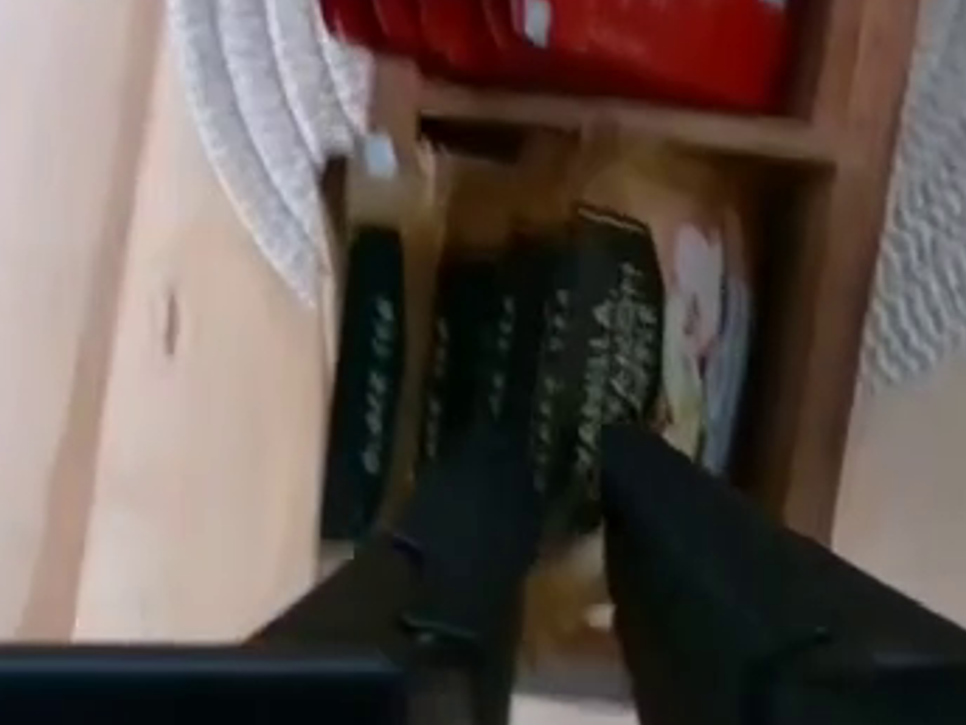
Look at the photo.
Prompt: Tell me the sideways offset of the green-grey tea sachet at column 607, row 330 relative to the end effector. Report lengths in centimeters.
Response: Right 0.4 cm.

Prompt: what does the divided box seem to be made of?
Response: it looks like wood

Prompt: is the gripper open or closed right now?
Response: the gripper is partly open.

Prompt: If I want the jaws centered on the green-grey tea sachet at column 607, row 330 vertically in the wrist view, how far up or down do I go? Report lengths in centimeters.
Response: Up 1.3 cm.

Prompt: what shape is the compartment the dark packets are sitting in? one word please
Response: rectangular

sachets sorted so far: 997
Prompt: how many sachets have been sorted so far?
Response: 997 sachets

